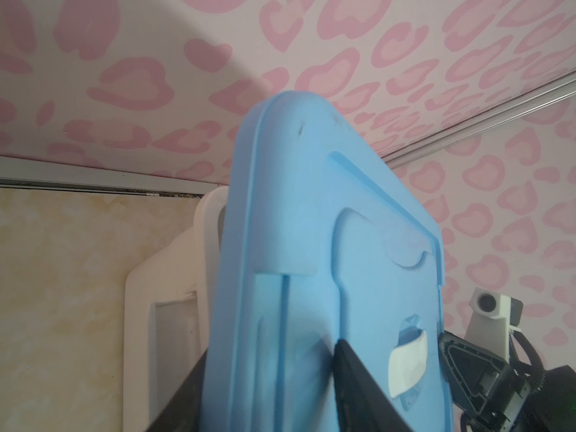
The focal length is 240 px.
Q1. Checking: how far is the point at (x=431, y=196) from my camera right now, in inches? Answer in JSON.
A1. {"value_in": 23.5}

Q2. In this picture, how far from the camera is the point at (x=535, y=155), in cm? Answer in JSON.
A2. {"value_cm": 50.5}

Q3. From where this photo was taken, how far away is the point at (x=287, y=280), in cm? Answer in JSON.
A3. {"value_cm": 7.6}

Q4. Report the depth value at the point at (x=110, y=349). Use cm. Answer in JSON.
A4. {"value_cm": 23.0}

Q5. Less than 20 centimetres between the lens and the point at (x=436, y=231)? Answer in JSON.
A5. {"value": false}

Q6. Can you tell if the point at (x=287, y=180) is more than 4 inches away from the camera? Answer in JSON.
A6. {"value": false}

